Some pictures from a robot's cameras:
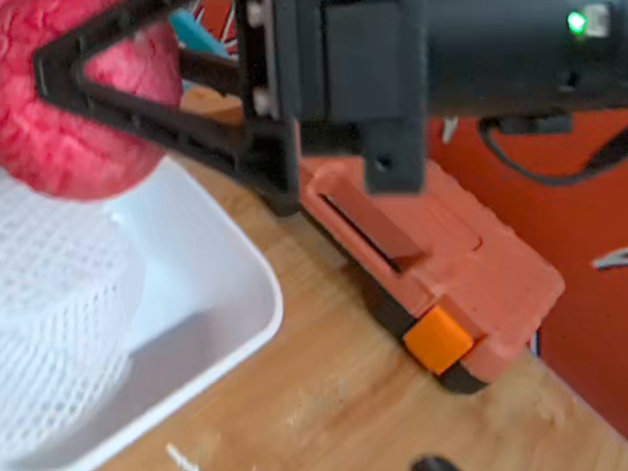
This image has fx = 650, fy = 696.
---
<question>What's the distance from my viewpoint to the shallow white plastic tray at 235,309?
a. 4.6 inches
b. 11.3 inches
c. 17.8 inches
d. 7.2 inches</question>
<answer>c</answer>
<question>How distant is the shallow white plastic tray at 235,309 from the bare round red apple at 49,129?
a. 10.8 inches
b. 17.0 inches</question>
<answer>a</answer>
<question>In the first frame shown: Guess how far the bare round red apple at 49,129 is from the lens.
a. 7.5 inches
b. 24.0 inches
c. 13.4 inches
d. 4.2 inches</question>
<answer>a</answer>
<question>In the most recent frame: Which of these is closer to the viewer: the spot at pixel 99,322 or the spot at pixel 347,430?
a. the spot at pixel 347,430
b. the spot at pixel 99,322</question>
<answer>b</answer>
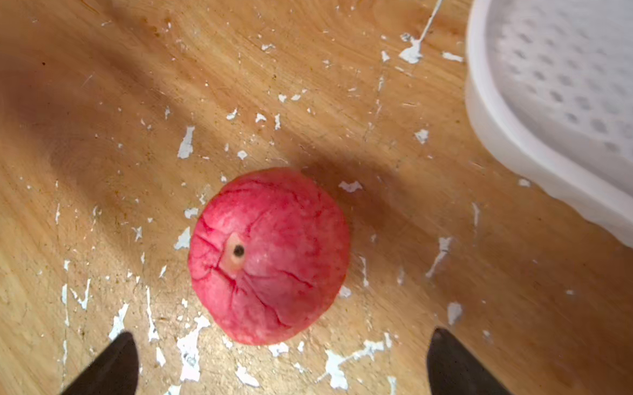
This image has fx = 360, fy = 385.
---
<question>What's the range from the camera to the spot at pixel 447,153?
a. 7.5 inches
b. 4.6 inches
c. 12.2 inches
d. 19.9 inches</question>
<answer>a</answer>
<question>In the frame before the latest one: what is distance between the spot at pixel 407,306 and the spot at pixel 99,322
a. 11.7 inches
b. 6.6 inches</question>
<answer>a</answer>
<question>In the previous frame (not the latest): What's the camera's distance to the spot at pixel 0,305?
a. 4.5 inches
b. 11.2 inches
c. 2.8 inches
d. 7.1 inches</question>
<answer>b</answer>
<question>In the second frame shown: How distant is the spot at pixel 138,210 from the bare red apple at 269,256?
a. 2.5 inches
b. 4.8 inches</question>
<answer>b</answer>
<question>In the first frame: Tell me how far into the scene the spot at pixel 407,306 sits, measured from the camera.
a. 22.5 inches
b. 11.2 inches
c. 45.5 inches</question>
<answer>a</answer>
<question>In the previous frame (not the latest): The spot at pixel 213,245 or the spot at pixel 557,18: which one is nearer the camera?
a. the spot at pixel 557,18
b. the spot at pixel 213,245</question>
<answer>a</answer>
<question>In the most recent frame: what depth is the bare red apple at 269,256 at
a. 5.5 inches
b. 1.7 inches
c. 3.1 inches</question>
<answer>a</answer>
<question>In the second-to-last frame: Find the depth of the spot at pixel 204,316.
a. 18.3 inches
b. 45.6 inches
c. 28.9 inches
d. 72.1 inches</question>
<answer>a</answer>
